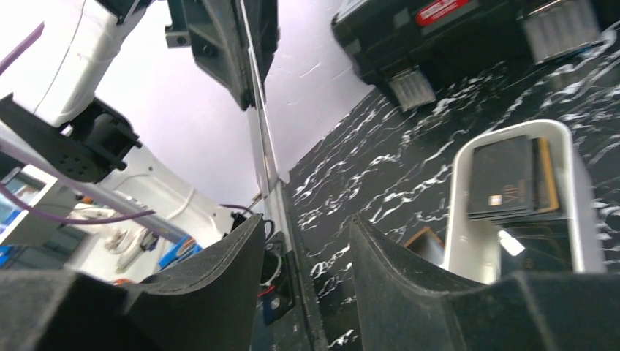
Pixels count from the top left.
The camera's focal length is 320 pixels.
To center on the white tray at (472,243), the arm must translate right.
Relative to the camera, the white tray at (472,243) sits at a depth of 318 millimeters.
